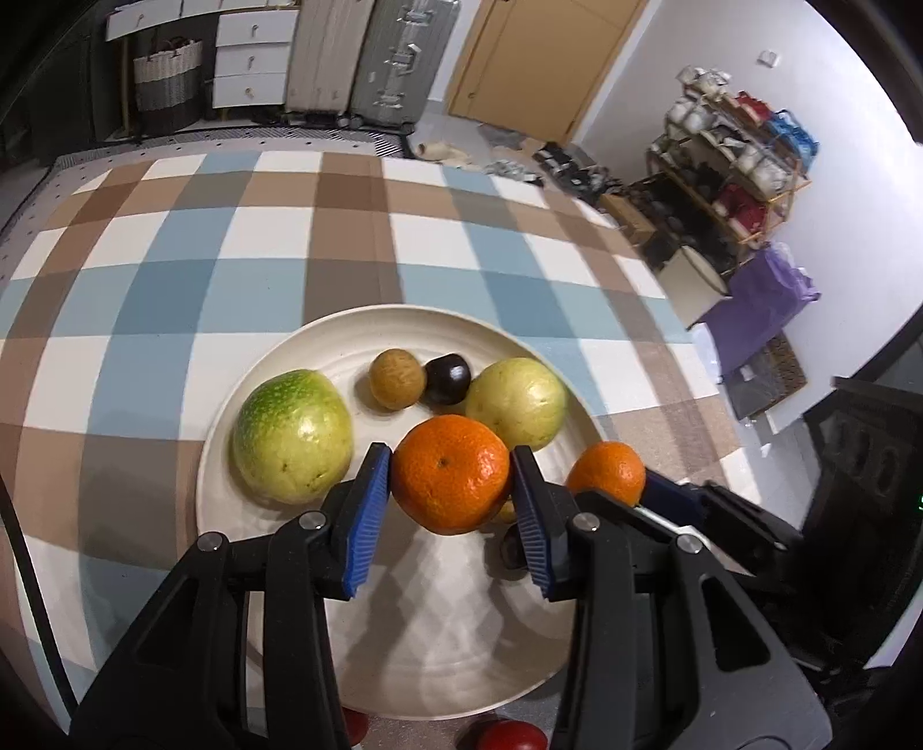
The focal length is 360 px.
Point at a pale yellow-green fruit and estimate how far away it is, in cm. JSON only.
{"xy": [515, 402], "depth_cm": 15.0}
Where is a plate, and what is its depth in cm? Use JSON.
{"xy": [404, 647], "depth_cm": 11.4}
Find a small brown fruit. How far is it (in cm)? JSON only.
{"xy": [397, 379], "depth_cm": 16.2}
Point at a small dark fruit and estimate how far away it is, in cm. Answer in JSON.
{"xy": [447, 378], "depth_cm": 17.5}
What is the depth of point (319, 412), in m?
0.118
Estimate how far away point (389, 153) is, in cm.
125.4
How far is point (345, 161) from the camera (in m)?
0.311
